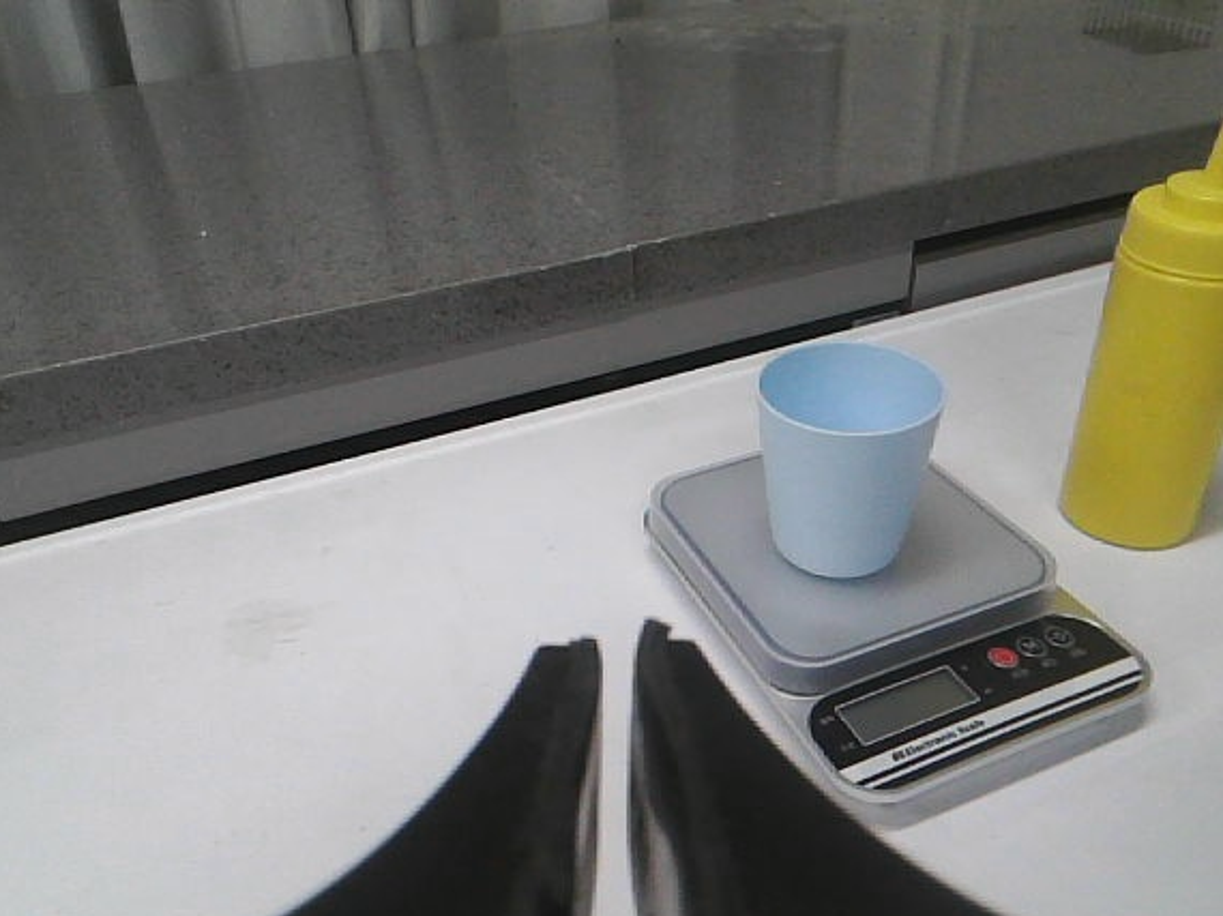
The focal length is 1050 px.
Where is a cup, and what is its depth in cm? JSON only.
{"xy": [850, 412], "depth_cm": 46.0}
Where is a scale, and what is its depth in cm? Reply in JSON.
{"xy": [936, 676], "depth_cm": 42.7}
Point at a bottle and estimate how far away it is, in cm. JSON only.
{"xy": [1202, 237], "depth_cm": 43.9}
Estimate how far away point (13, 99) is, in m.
1.021
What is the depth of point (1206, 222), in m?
0.442
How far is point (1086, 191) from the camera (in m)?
0.746
